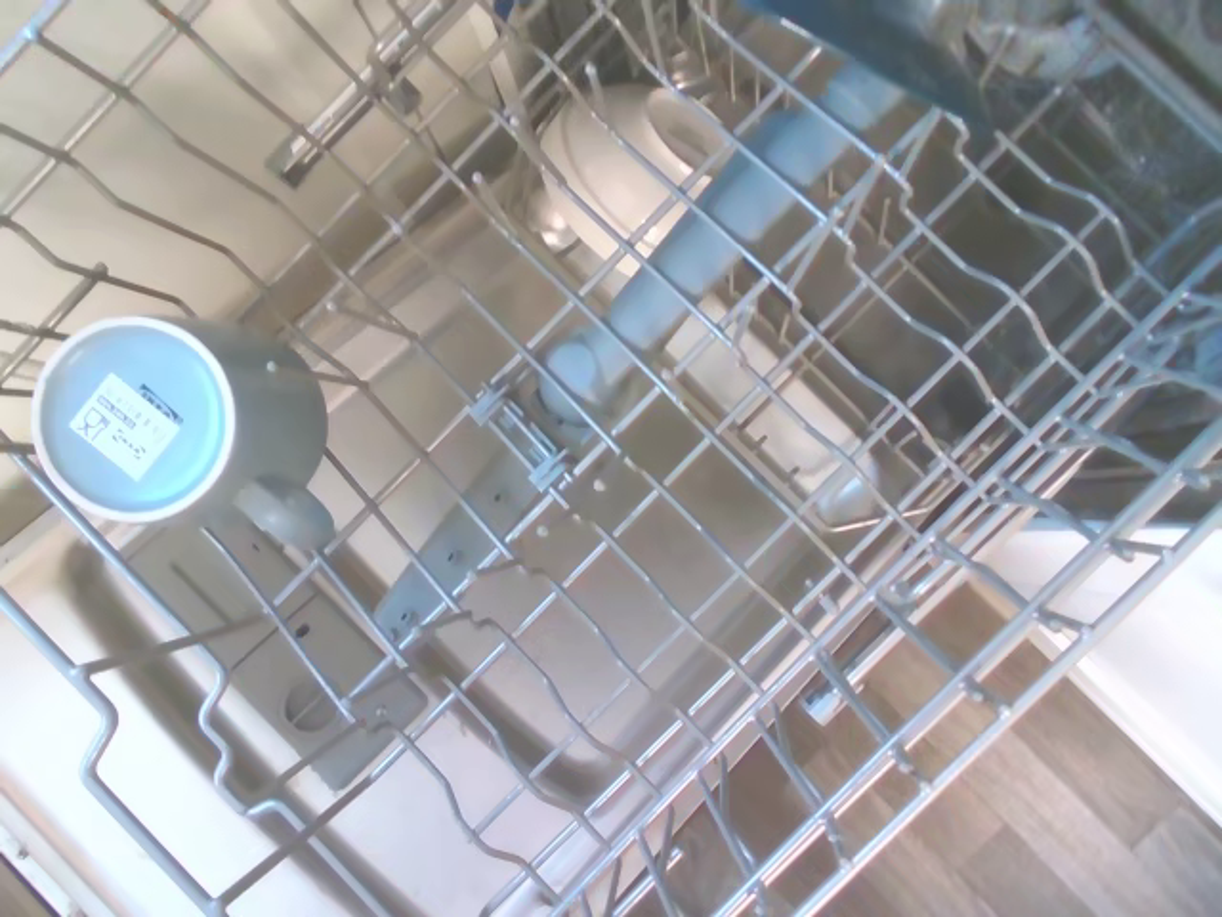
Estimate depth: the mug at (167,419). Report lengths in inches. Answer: 16.6in
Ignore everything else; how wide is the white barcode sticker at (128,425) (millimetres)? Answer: 34mm
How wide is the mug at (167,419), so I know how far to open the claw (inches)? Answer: 2.9in
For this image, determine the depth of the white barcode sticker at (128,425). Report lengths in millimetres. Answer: 424mm
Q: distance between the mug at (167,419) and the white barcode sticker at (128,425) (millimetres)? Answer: 15mm
